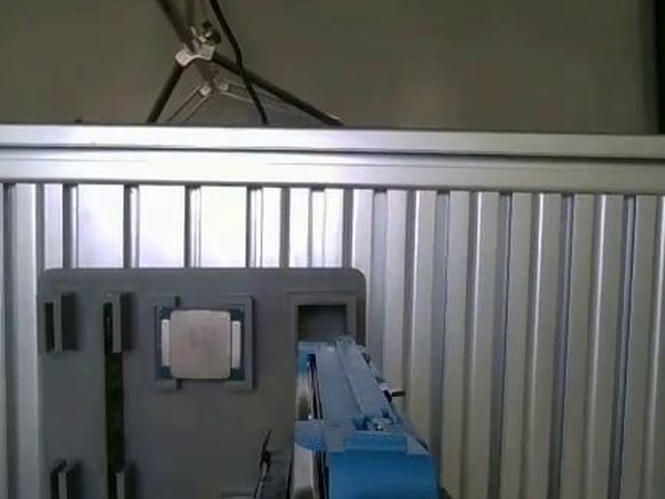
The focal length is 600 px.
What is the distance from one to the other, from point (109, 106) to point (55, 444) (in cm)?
91.1

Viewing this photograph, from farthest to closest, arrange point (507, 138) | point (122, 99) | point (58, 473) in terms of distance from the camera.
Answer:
point (122, 99)
point (507, 138)
point (58, 473)

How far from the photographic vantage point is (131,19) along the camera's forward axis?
1.154 m

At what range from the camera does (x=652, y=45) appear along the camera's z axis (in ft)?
3.936

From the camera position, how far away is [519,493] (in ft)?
1.279

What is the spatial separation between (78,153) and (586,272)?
1.098 feet

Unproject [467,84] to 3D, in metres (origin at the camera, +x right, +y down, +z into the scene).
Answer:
(0.256, -0.314, 1.177)

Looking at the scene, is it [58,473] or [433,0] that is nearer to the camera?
[58,473]

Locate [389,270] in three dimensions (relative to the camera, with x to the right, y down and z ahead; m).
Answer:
(0.036, 0.014, 0.386)

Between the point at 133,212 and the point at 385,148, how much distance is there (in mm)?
166

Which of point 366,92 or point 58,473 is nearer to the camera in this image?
point 58,473

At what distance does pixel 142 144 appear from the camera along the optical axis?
14.82 inches

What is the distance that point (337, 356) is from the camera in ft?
0.611

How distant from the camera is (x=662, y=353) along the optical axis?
395 millimetres

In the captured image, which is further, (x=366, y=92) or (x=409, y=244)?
(x=366, y=92)

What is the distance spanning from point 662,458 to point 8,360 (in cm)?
43.3

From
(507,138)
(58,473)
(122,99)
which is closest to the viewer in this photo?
(58,473)

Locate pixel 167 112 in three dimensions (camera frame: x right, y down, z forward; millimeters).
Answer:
(-298, -246, 1072)

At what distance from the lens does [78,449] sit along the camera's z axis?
1.207ft

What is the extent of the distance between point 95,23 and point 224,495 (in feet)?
3.455

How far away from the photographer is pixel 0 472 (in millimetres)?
371

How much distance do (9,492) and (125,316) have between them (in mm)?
148

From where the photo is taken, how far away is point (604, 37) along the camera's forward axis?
3.924 feet
